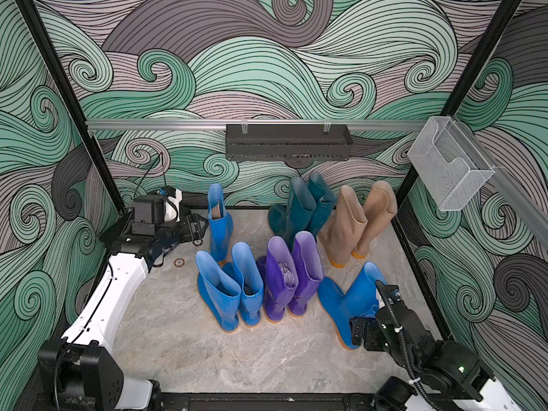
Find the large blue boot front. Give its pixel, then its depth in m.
(252, 296), 0.678 m
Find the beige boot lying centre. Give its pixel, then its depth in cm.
(382, 203), 91.8 cm
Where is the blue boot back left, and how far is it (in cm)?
(221, 296), 69.4 cm
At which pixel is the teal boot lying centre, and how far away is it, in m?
(324, 203), 0.890 m
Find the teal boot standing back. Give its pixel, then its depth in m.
(288, 219), 0.987 m
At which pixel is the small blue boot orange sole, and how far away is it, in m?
(221, 223), 0.851 m
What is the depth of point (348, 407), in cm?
74.7
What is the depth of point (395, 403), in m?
0.64
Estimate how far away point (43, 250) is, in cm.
81.1
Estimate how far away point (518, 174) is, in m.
0.71
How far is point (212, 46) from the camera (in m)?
0.81
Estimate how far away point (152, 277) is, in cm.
101.8
